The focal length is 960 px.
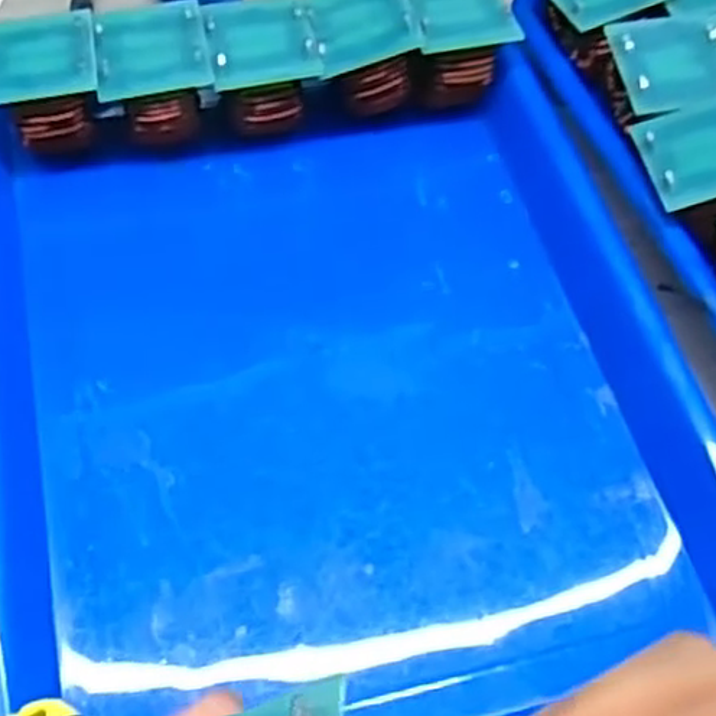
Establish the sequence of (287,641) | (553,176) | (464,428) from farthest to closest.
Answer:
1. (553,176)
2. (464,428)
3. (287,641)

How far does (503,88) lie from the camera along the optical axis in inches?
16.82

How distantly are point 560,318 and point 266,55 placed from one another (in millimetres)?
162

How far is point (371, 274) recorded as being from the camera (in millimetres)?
395

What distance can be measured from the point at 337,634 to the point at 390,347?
0.369 ft

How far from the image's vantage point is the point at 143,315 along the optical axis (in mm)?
374

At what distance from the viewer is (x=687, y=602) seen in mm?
328

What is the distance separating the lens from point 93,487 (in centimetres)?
33.4

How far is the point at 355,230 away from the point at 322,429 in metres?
0.096

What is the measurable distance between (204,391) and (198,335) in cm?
2.6

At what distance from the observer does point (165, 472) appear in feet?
1.117

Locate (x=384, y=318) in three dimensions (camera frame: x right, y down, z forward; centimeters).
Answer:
(1.1, -1.6, 38.2)

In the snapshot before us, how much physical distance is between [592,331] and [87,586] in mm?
209

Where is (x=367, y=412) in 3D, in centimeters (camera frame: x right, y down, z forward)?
(0.3, 2.0, 36.1)

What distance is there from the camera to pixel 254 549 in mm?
330

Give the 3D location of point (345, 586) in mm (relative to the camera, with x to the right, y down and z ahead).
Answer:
(-4, 76, 325)

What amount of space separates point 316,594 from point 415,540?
0.128ft

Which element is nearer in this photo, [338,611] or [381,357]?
[338,611]

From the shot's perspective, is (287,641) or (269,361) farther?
(269,361)

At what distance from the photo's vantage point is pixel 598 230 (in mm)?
381

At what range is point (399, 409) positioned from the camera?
0.362m

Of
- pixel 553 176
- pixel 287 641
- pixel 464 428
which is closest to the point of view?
pixel 287 641
